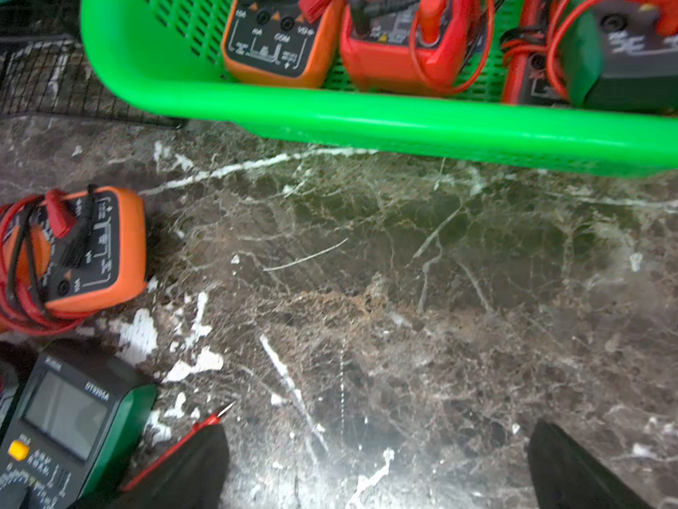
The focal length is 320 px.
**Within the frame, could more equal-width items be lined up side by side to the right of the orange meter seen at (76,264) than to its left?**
Yes

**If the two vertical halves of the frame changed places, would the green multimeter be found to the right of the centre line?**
Yes

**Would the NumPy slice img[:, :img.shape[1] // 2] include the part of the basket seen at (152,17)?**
Yes

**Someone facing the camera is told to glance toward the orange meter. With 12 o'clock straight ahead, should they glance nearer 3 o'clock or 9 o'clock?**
3 o'clock

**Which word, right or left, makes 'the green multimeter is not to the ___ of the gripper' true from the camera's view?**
Right

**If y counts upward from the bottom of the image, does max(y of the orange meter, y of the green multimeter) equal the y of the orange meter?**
Yes

